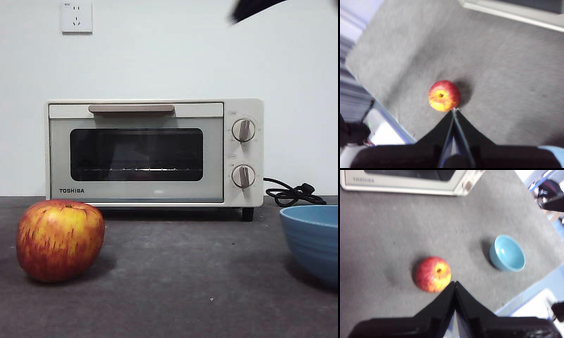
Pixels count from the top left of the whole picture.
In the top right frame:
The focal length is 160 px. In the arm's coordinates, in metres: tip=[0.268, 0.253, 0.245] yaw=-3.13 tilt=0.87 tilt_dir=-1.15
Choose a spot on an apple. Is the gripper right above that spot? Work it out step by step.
Apple: at (444, 96)
Where the gripper would land: (501, 136)
Offset right in the image ~ -0.108 m
Offset up in the image ~ 0.086 m
Image right, in the arm's axes = (cos(yaw), sin(yaw)) = (cos(-3.13), sin(-3.13)) = (-1.000, -0.012)
Image up, in the arm's axes = (-sin(yaw), cos(yaw)) = (0.012, -1.000)
Move = offset right * image right + offset up * image up = -0.108 * (-1.000, -0.012) + 0.086 * (0.012, -1.000) = (0.109, -0.085) m
Goal = tip + move = (0.268, 0.253) + (0.109, -0.085) = (0.377, 0.168) m
Distance to move = sqrt(0.109**2 + (-0.085)**2) = 0.138 m
Lined up (within 0.02 m)? 0.138 >= 0.02, so no
